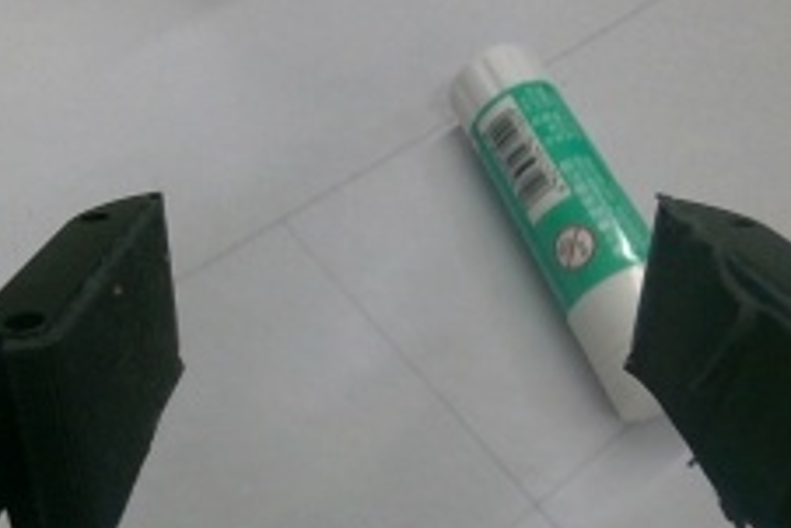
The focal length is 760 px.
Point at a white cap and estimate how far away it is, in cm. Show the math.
Pixel: (600, 316)
Endpoints: (604, 285), (620, 417)
Size in the image = √((620 − 604)² + (417 − 285)²) = 133 px
True size ≈ 2.9 cm
Distance from the camera = focal length × true size / size in the image = 760 × 2.9 / 133 = 16.6 cm
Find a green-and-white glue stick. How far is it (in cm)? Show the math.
Pixel: (582, 225)
Endpoints: (533, 253), (629, 201)
Size in the image = √((629 − 533)² + (253 − 201)²) = 109 px
True size ≈ 2.3 cm
Distance from the camera = focal length × true size / size in the image = 760 × 2.3 / 109 = 16.0 cm
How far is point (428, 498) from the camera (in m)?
0.16
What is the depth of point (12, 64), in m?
0.22
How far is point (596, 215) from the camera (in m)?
0.17
